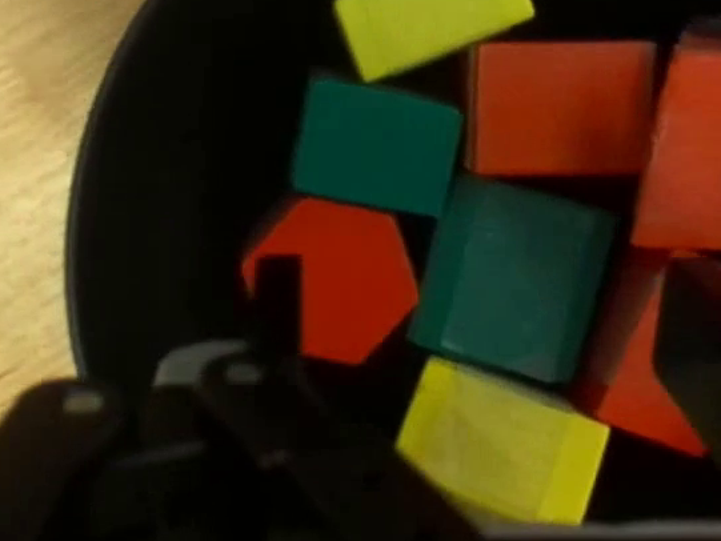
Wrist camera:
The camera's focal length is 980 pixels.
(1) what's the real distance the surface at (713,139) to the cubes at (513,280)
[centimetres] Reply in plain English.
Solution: Looks like 5.0 cm.
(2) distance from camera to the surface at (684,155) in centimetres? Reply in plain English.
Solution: Maybe 19.0 cm.
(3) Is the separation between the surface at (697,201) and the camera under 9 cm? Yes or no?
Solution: no
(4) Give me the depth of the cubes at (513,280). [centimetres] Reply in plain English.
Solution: It's about 21.3 cm away.
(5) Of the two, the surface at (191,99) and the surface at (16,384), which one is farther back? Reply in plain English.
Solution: The farther one is the surface at (16,384).
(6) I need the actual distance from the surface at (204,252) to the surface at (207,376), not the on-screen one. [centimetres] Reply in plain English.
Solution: About 9.7 cm apart.
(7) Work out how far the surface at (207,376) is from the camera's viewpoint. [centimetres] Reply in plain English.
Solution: 12.0 cm, roughly.
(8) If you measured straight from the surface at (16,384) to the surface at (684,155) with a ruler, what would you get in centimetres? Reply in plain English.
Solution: Estimated: 16.9 cm.
